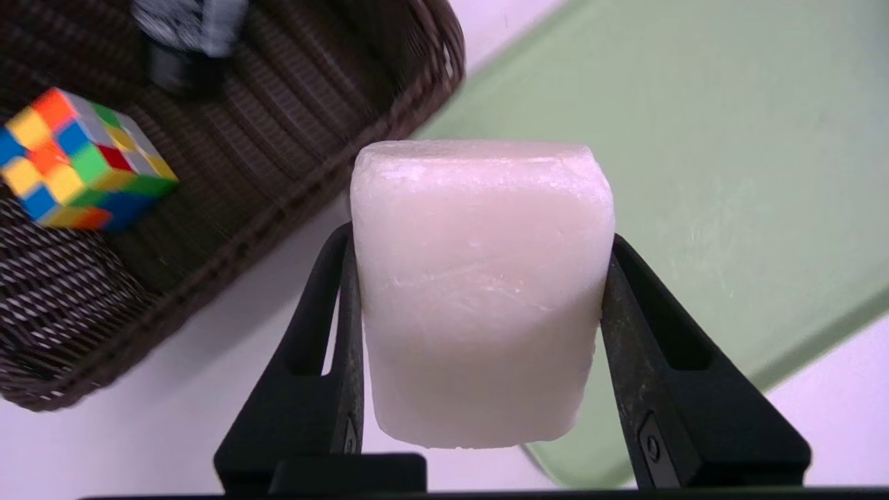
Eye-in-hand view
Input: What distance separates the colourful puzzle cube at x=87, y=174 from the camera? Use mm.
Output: Approximately 250 mm.
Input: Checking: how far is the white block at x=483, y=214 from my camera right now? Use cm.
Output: It's about 10.3 cm away.
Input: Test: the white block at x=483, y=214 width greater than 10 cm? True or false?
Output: false
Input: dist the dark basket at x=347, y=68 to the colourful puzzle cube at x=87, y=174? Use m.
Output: Around 0.166 m.
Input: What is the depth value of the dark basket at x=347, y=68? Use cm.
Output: Maybe 29.9 cm.
